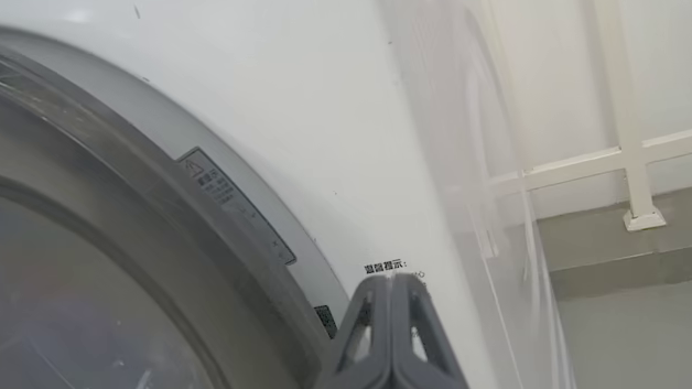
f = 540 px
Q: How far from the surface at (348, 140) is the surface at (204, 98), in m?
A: I'd say 0.065 m.
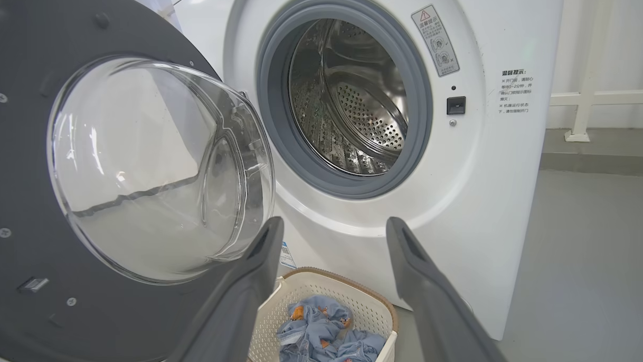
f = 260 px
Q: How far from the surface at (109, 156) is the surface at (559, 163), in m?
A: I'd say 1.115 m.
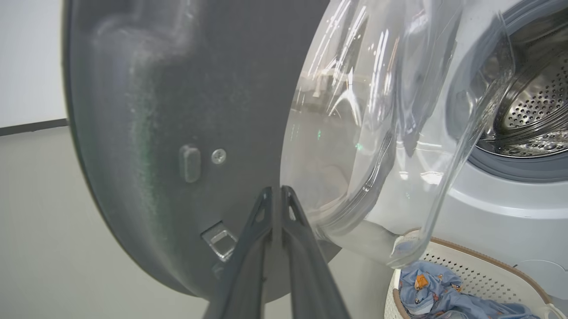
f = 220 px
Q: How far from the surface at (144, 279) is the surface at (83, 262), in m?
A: I'd say 0.186 m.
